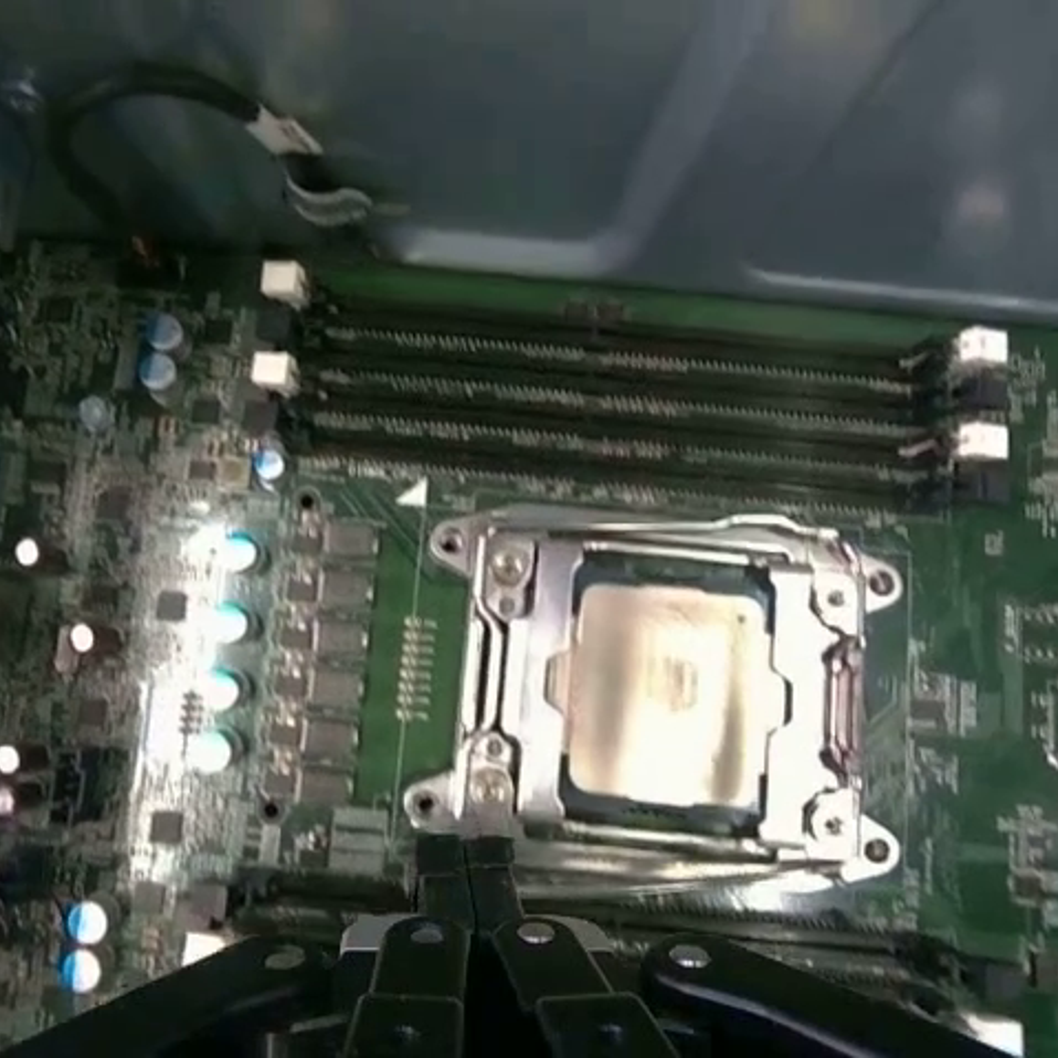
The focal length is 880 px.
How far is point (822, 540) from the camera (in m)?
0.187
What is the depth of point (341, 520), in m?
0.192
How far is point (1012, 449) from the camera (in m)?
0.195
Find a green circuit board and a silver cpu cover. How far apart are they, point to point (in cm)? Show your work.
Green circuit board: at (992, 676), depth: about 18.7 cm
Silver cpu cover: at (663, 683), depth: about 17.9 cm
Difference in the image plane: about 7.4 cm
Depth difference = 18.7 - 17.9 = 0.8 cm
Total distance = sqrt(difference in the image plane^2 + depth difference^2) = sqrt(7.4^2 + 0.8^2) = 7.4 cm
